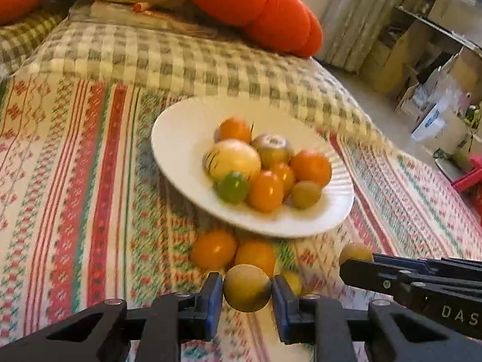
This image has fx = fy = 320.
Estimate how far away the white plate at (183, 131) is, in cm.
32.0
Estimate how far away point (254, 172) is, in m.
0.302
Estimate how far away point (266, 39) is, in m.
0.499
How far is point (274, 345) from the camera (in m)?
0.232
